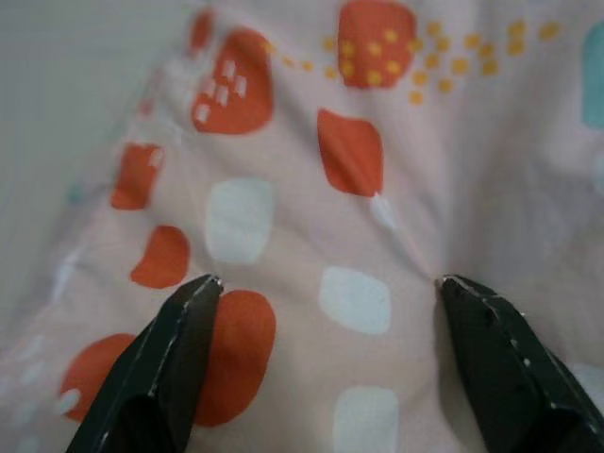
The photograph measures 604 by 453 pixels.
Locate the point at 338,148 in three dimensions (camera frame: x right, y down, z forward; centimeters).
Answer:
(1.0, -2.3, 11.3)

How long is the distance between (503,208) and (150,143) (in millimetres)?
108

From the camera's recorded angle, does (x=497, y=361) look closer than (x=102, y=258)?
Yes

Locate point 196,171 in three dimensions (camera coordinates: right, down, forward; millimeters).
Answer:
(-34, -17, 119)

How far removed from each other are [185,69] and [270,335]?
0.095 meters

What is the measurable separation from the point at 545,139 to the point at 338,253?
61 mm

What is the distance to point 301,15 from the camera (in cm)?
12.5

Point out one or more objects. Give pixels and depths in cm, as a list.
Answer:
- spotted fabric (349, 217): 11.1 cm

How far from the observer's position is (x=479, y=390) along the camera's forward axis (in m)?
0.087

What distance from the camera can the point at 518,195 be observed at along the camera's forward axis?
10.0 centimetres

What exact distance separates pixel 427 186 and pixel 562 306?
4.5 cm

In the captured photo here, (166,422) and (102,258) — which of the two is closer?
(166,422)

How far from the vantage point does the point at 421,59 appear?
0.370ft

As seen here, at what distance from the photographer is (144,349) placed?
75mm

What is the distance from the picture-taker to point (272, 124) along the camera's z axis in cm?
12.0

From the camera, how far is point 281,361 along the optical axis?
9.8 cm

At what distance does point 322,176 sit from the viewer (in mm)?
114
